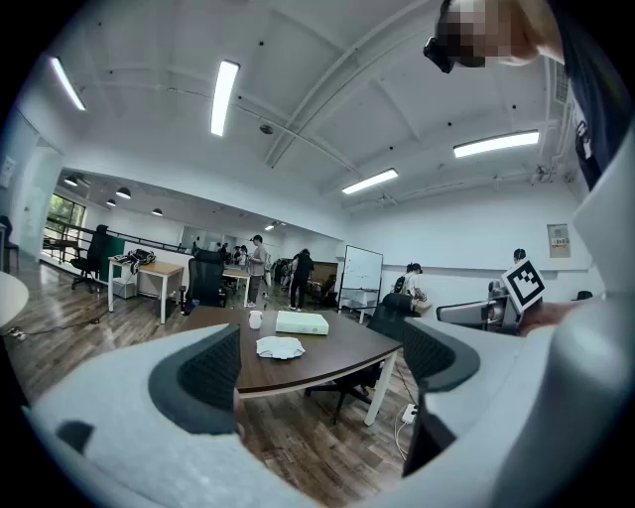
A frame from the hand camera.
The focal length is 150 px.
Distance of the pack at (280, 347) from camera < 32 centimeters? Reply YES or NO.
NO.
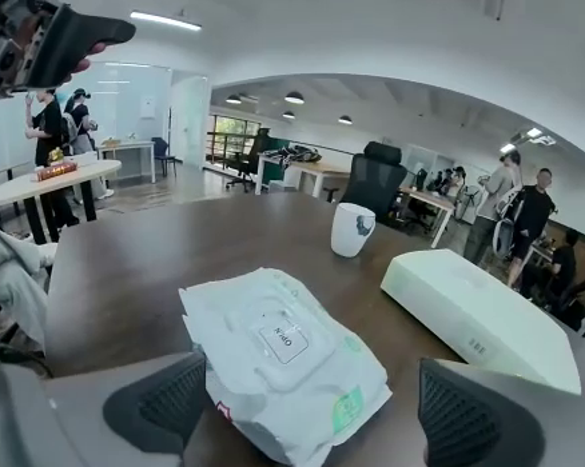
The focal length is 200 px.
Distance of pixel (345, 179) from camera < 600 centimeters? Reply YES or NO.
YES.
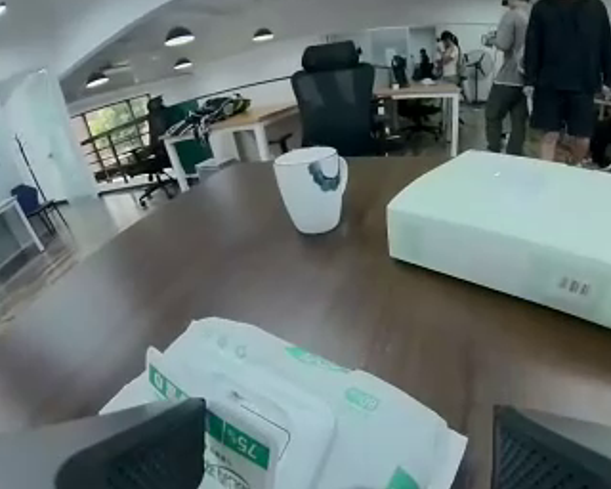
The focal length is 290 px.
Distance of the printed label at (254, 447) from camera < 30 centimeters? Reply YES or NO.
YES.
